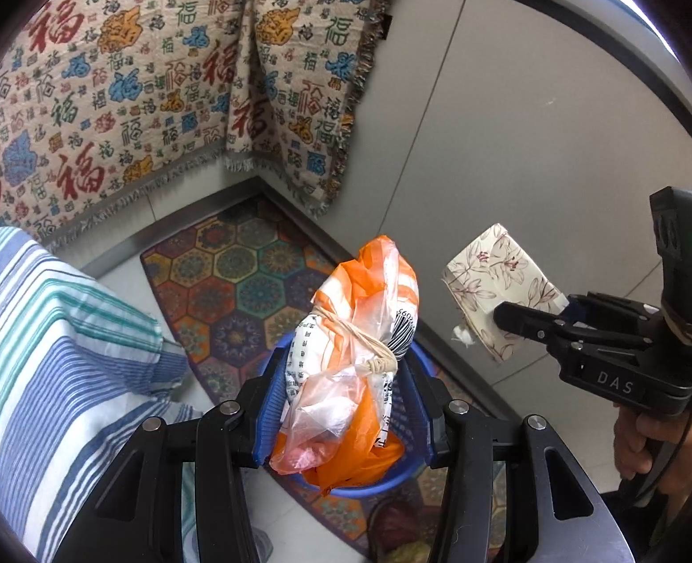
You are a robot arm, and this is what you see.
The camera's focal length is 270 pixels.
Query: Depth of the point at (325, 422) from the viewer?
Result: 8.4 centimetres
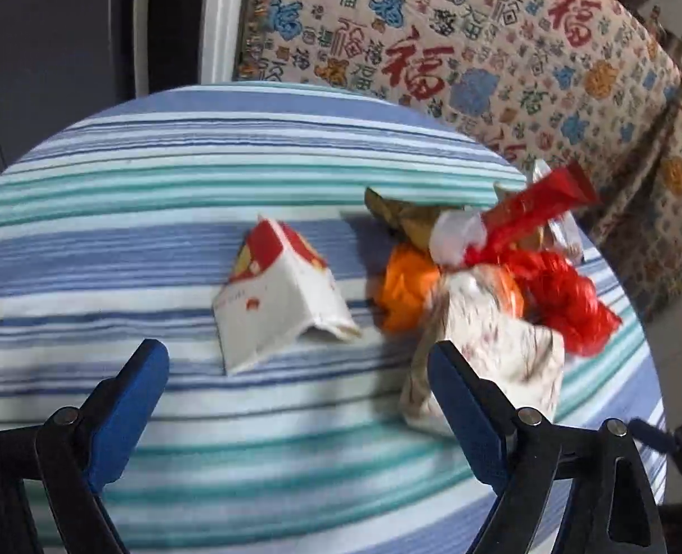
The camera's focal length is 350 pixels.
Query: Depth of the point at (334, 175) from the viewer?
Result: 26.4 centimetres
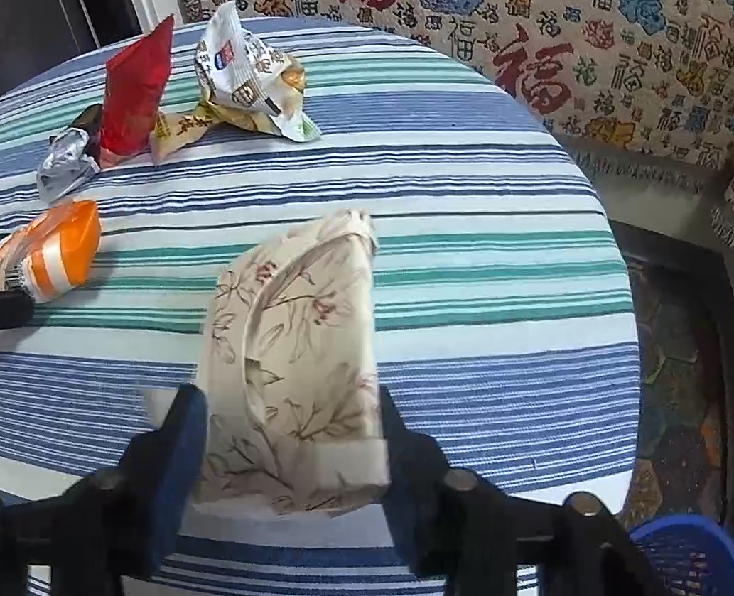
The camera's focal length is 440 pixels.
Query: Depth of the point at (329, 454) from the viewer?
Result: 9.5 centimetres
